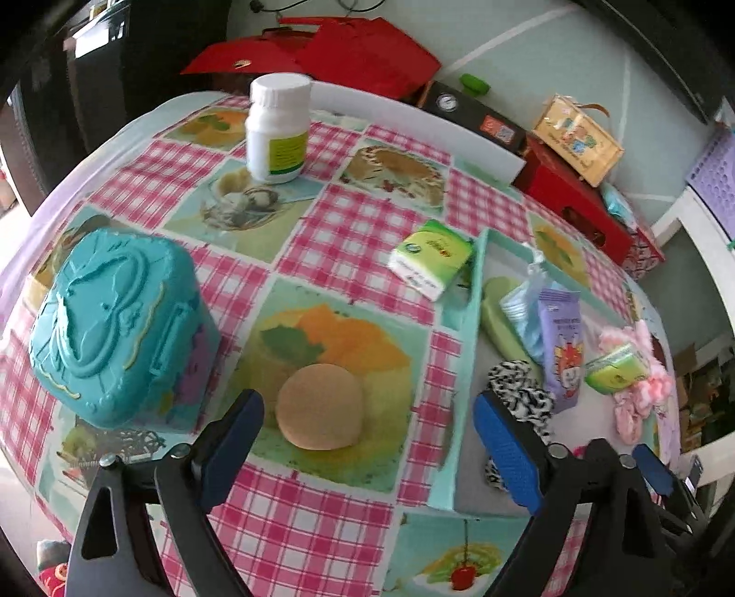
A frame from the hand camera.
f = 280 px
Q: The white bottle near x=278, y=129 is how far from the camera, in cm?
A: It's 18.5 centimeters away.
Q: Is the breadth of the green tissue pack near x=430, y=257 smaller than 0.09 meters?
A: Yes
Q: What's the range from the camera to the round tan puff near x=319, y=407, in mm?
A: 146 millimeters from the camera.
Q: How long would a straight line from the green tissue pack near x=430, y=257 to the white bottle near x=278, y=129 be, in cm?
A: Just about 16.2 centimeters.
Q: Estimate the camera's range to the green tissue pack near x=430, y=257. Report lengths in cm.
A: 20.1 centimeters or so.
